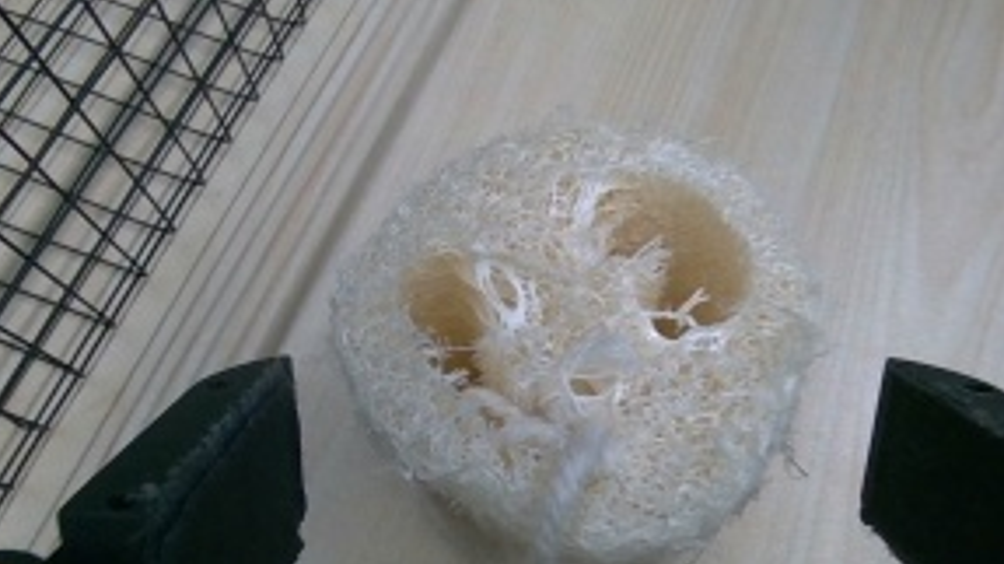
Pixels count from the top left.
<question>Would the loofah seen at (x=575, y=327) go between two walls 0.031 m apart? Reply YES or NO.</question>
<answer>NO</answer>
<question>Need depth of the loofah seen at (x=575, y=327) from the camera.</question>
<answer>roughly 0.093 m</answer>
